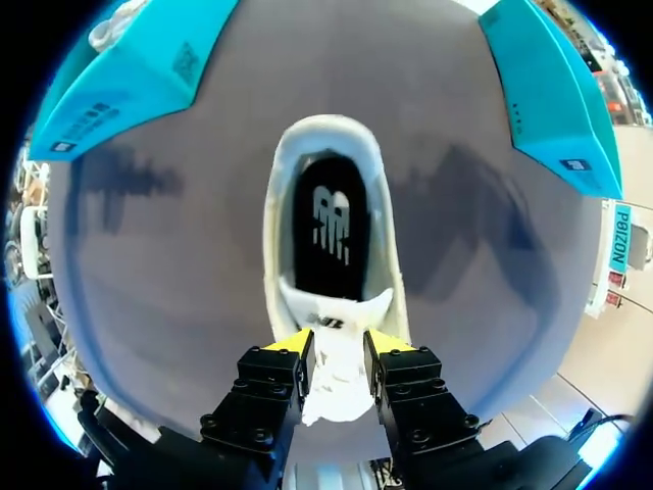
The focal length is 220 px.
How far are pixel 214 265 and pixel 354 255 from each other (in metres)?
0.143

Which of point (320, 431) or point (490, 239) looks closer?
point (490, 239)

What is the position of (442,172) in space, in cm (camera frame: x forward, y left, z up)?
(20.1, -10.8, 8.5)

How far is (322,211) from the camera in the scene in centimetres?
15.8

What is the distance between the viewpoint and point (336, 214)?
0.518 feet

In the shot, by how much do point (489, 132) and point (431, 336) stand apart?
276 millimetres

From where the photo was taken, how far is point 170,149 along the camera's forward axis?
0.526 ft

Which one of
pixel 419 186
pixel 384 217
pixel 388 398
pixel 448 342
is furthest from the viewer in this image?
pixel 448 342

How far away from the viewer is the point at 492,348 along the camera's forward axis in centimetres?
27.0

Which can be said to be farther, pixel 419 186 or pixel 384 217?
pixel 419 186

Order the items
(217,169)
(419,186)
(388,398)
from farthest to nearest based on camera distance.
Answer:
(419,186) → (217,169) → (388,398)

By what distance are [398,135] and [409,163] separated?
0.104 feet

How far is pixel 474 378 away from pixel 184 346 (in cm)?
46.5

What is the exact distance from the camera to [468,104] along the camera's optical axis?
0.186 meters

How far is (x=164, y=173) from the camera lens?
16.5cm

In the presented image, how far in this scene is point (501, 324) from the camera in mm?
261

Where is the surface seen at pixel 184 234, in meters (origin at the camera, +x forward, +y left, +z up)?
(0.182, 0.165, 0.018)

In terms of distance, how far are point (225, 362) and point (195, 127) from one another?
0.914 feet

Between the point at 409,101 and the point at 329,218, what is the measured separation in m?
0.161

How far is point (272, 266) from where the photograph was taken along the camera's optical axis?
118 millimetres

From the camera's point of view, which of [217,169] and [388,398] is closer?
[388,398]

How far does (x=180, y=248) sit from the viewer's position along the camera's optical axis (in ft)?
0.605

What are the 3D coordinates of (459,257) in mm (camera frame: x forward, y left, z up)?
(224, -138, -8)
